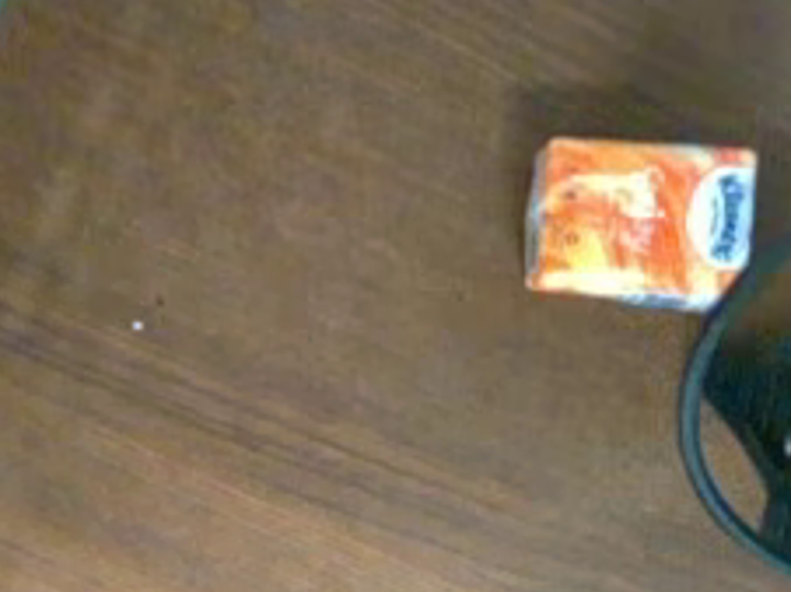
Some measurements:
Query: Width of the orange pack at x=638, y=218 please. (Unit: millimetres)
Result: My estimate is 76 millimetres.
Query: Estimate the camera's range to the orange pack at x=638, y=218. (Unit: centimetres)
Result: Depth: 39.6 centimetres.
